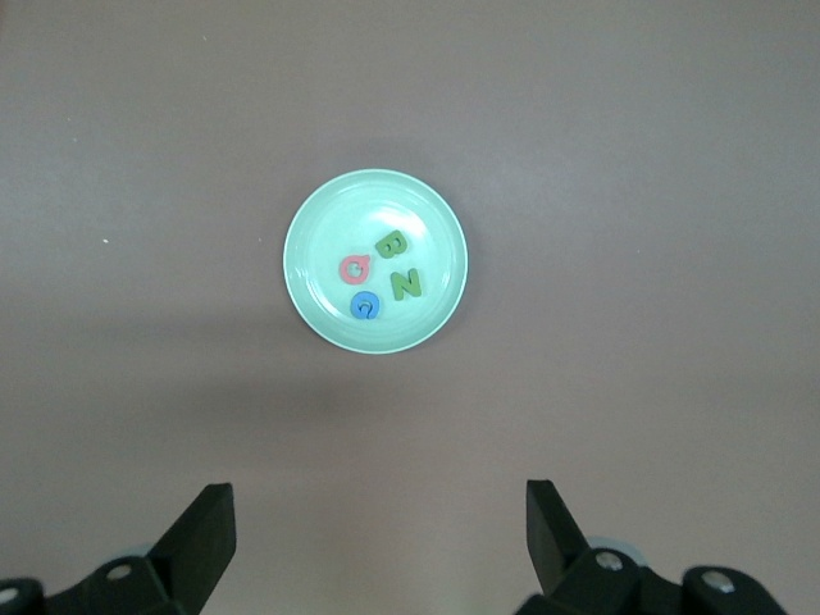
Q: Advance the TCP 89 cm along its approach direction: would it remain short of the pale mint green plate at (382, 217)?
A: No.
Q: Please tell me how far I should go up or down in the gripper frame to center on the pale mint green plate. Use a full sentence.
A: Relative to where the jaws point in the wrist view, the pale mint green plate is 11.6 cm up.
